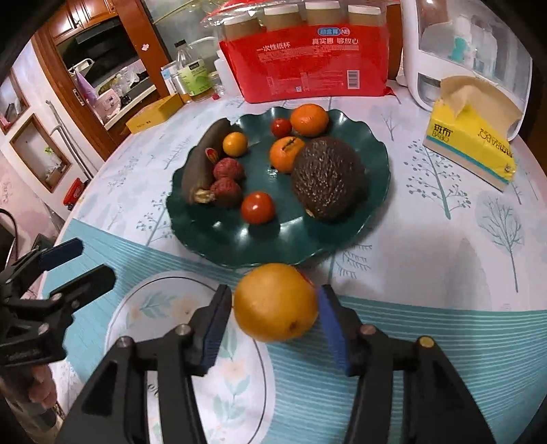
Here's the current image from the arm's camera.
the dark green fruit plate seen at (x=222, y=236) or the large orange seen at (x=275, y=301) nearer camera: large orange
the surface at (x=169, y=190) or the surface at (x=278, y=408) nearer camera: surface at (x=278, y=408)
the surface at (x=363, y=144) or the surface at (x=254, y=165) nearer camera: surface at (x=363, y=144)
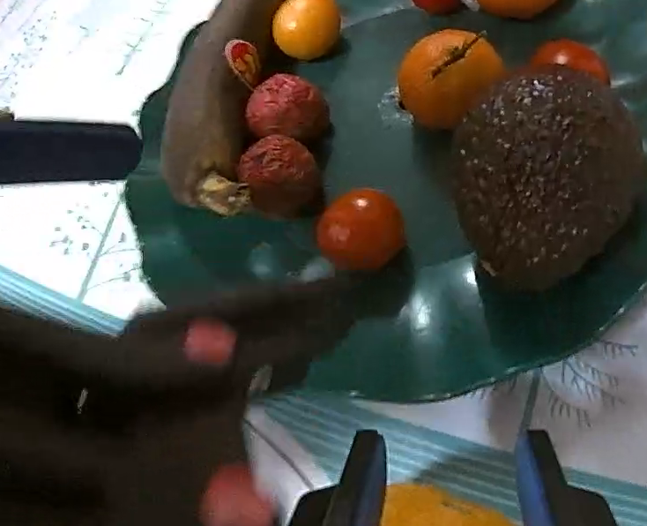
the blackened banana seen at (x=223, y=86) or the dark scaly fruit seen at (x=545, y=175) nearer camera: dark scaly fruit
the surface at (x=128, y=503) or the surface at (x=314, y=156) nearer camera: surface at (x=128, y=503)
the surface at (x=427, y=16) or the surface at (x=368, y=441) nearer camera: surface at (x=368, y=441)
